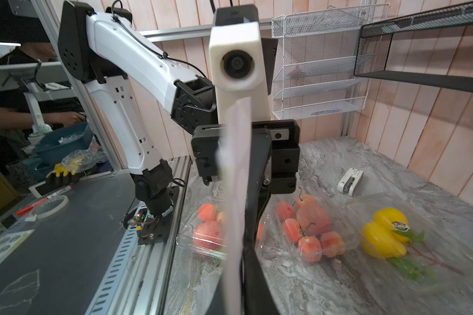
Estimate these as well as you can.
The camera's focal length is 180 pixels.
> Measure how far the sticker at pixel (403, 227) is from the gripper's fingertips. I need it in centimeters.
Estimated at 37.0 centimetres.
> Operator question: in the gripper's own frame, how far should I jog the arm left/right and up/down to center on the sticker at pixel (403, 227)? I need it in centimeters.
It's 28.6 centimetres to the right and 16.1 centimetres down in the gripper's frame.
